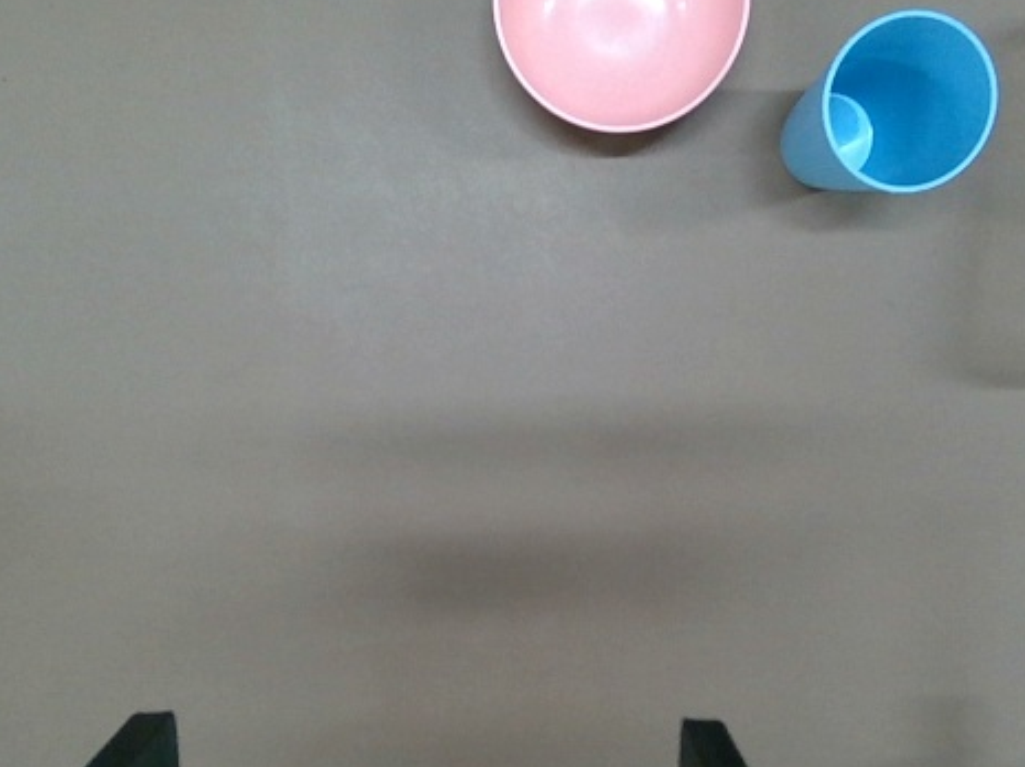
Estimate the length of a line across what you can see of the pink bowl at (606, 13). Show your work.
Real size ≈ 13.3 cm
Endpoints: (494, 13), (748, 13)
Size in pixels = 748 − 494 = 254 px
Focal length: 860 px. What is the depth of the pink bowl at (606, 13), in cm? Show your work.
Distance from the camera = focal length × real size ÷ size in pixels = 860 × 13.3 ÷ 254 = 45.0 cm
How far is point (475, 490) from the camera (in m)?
0.54
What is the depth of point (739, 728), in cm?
55.9
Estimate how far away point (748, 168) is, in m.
0.51
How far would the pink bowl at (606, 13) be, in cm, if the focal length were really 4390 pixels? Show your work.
Distance from the camera = focal length × real size ÷ size in pixels = 4390 × 13.3 ÷ 254 = 229.9 cm
